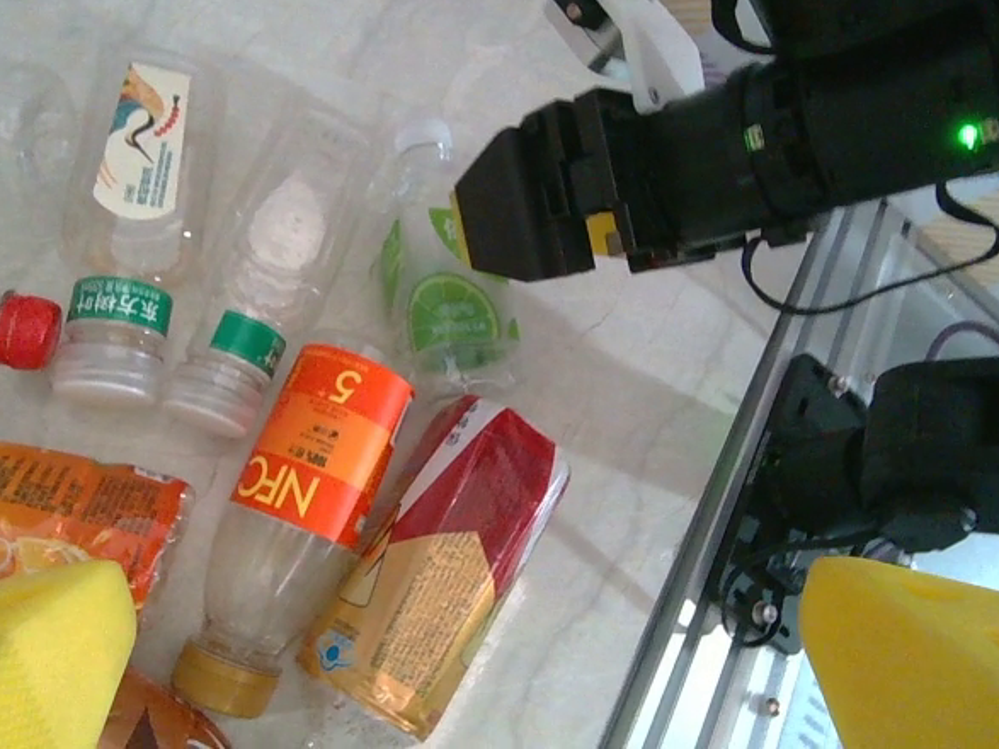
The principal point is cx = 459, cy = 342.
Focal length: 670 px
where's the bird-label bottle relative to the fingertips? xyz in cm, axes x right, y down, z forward [-14.0, -10.0, 18.7]
